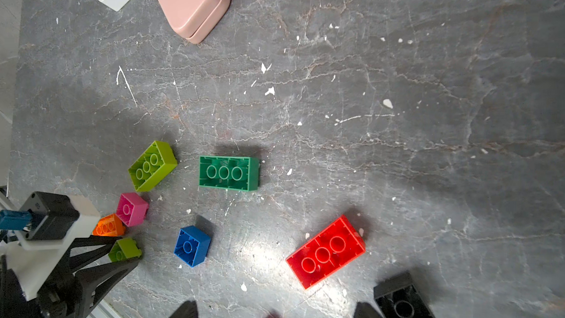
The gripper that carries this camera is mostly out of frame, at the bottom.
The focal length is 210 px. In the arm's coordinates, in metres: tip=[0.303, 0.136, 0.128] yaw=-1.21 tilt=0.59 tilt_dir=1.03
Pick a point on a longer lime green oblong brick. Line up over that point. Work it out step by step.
Longer lime green oblong brick: pixel (152, 165)
Going straight down, the gripper lands at: (325, 249)
Error right in the picture ≈ -0.214 m
Error up in the picture ≈ 0.075 m
Picture right, in the arm's axes = (cos(yaw), sin(yaw)) = (cos(-1.21), sin(-1.21)) = (0.353, -0.936)
Picture up, in the arm's axes = (-sin(yaw), cos(yaw)) = (0.936, 0.353)
Move = error right × picture right + error up × picture up = -0.214 × (0.353, -0.936) + 0.075 × (0.936, 0.353) = (-0.005, 0.227) m
Goal = tip + move = (0.303, 0.136) + (-0.005, 0.227) = (0.298, 0.363) m
Length of the move = √((-0.005)² + 0.227²) = 0.227 m
Already lined up (within 0.02 m)? 0.227 ≥ 0.02, so no
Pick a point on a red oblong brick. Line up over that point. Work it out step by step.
Red oblong brick: pixel (325, 252)
Going straight down, the gripper lands at: (325, 249)
Error right in the picture ≈ -0.001 m
Error up in the picture ≈ -0.003 m
Picture right, in the arm's axes = (cos(yaw), sin(yaw)) = (cos(-1.21), sin(-1.21)) = (0.353, -0.936)
Picture up, in the arm's axes = (-sin(yaw), cos(yaw)) = (0.936, 0.353)
Move = error right × picture right + error up × picture up = -0.001 × (0.353, -0.936) + (-0.003) × (0.936, 0.353) = (-0.003, 0.000) m
Goal = tip + move = (0.303, 0.136) + (-0.003, 0.000) = (0.300, 0.136) m
Length of the move = √((-0.003)² + 0.000²) = 0.003 m
Already lined up (within 0.02 m)? 0.003 < 0.02, so yes
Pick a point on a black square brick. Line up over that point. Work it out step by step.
Black square brick: pixel (405, 308)
Going straight down, the gripper lands at: (325, 249)
Error right in the picture ≈ 0.063 m
Error up in the picture ≈ -0.038 m
Picture right, in the arm's axes = (cos(yaw), sin(yaw)) = (cos(-1.21), sin(-1.21)) = (0.353, -0.936)
Picture up, in the arm's axes = (-sin(yaw), cos(yaw)) = (0.936, 0.353)
Move = error right × picture right + error up × picture up = 0.063 × (0.353, -0.936) + (-0.038) × (0.936, 0.353) = (-0.013, -0.072) m
Goal = tip + move = (0.303, 0.136) + (-0.013, -0.072) = (0.290, 0.064) m
Length of the move = √((-0.013)² + (-0.072)²) = 0.073 m
Already lined up (within 0.02 m)? 0.073 ≥ 0.02, so no
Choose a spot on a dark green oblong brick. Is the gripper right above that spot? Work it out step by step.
Dark green oblong brick: pixel (229, 172)
Going straight down, the gripper lands at: (325, 249)
Error right in the picture ≈ -0.099 m
Error up in the picture ≈ 0.065 m
Picture right, in the arm's axes = (cos(yaw), sin(yaw)) = (cos(-1.21), sin(-1.21)) = (0.353, -0.936)
Picture up, in the arm's axes = (-sin(yaw), cos(yaw)) = (0.936, 0.353)
Move = error right × picture right + error up × picture up = -0.099 × (0.353, -0.936) + 0.065 × (0.936, 0.353) = (0.026, 0.116) m
Goal = tip + move = (0.303, 0.136) + (0.026, 0.116) = (0.329, 0.252) m
Length of the move = √(0.026² + 0.116²) = 0.119 m
Lined up (within 0.02 m)? 0.119 ≥ 0.02, so no
